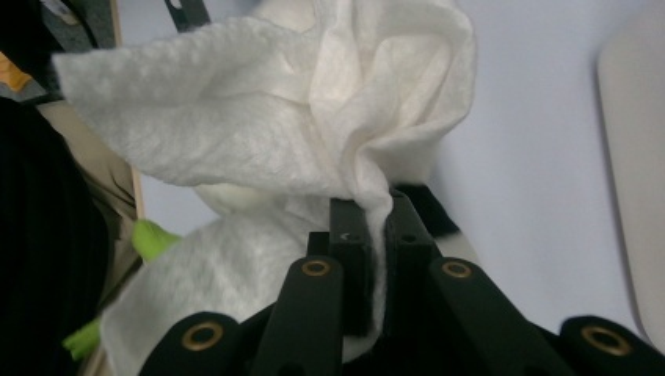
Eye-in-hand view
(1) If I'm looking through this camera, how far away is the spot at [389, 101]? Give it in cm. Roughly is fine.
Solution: about 10 cm
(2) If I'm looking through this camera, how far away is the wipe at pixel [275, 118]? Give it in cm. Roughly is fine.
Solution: about 12 cm
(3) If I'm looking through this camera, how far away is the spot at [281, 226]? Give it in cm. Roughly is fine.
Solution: about 13 cm
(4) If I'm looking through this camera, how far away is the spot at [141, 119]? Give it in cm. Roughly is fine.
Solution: about 9 cm
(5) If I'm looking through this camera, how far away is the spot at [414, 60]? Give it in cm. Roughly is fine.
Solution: about 11 cm
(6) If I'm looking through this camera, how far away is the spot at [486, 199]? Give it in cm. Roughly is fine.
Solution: about 25 cm
